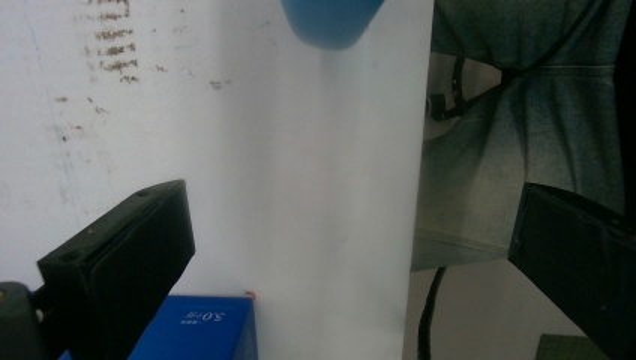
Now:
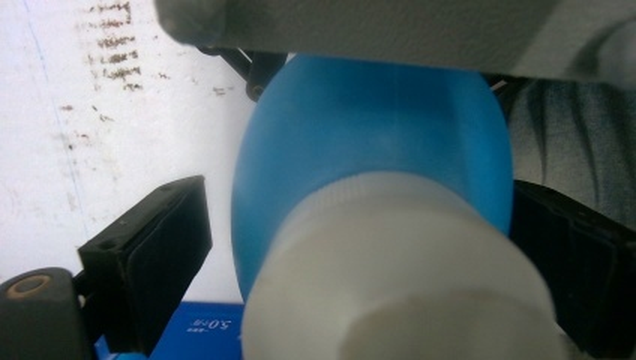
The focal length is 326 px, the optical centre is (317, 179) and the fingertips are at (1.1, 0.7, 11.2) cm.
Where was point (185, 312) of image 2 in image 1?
[178, 305]
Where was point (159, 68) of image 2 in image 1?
[157, 61]
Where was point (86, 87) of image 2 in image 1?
[82, 79]
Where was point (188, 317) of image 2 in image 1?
[181, 310]
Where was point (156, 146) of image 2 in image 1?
[151, 138]
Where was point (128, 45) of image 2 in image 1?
[125, 38]
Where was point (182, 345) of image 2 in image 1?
[172, 340]
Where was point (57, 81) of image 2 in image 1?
[53, 72]
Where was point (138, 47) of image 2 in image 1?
[136, 40]
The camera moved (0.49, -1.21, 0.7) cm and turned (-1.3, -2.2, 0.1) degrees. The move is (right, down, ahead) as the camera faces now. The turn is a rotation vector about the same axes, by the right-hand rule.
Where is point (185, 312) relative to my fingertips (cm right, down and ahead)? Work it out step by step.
Same point in image 1: (178, 305)
Lens distortion: small
Without the rotation = (178, 305) rotated by (1.3, 2.2, -0.1) degrees = (194, 295)
Shift in y = 295 − 312 = -17 px
Pixels from centre = 295 − 179 = 116 px
Depth = (focal length × move down − pixels from centre × move ahead) / shift = (326 × (-1.21) − 116 × 0.7) / (-17) = (-394.46 − 81.2) / (-17) = -475.66 / (-17) = 28.0 cm
Right of the camera ≈ -11.4 cm
Down from the camera ≈ 11.5 cm
Offset = (right, down, depth) − fingertips = (-11.4, 11.5, 28.0) − (1.1, 0.7, 11.2) = (-12.5, 10.8, 16.8) cm
Between the fingers? no
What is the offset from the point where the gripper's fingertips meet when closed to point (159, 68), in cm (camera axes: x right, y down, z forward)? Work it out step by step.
Same point in image 1: (157, 61)
Lens distortion: small
Without the rotation = (157, 61) rotated by (1.3, 2.2, -0.1) degrees = (171, 55)
Shift in y = 55 − 68 = -13 px
Pixels from centre = 55 − 179 = -124 px
Depth = (focal length × move down − pixels from centre × move ahead) / shift = (326 × (-1.21) − (-124) × 0.7) / (-13) = (-394.46 − (-86.8)) / (-13) = -307.66 / (-13) = 23.7 cm
Right of the camera = (x − centre x) × depth / focal length = (159 − 317) × 23.7 / 326 = -11.5 cm
Down from the camera = (y − centre y) × depth / focal length = (68 − 179) × 23.7 / 326 = -8.1 cm
Offset = (right, down, depth) − fingertips = (-11.5, -8.1, 23.7) − (1.1, 0.7, 11.2) = (-12.6, -8.8, 12.5) cm
Between the fingers? no
